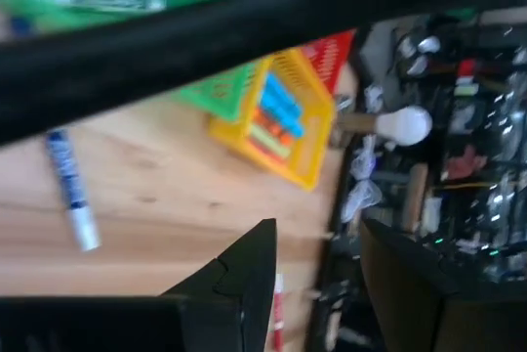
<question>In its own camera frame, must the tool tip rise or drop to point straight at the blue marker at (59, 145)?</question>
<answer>up</answer>
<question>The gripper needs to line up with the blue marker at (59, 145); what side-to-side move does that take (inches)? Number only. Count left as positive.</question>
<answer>5.9</answer>
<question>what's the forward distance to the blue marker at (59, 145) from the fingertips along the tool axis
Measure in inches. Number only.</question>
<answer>3.4</answer>
